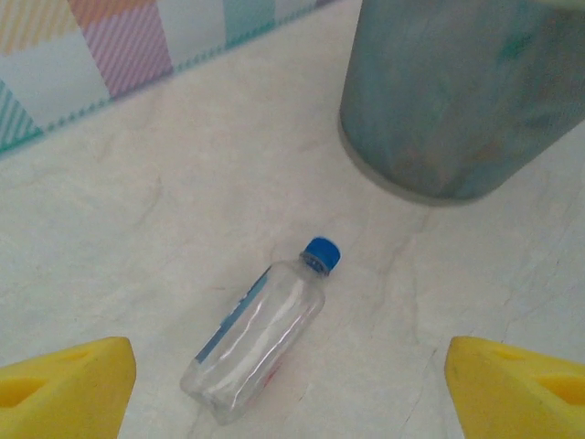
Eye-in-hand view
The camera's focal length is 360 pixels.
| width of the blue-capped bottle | 5.2 cm |
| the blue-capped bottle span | 16.1 cm |
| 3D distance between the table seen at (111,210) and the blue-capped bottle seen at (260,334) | 20.2 cm |
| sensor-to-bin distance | 27.2 cm |
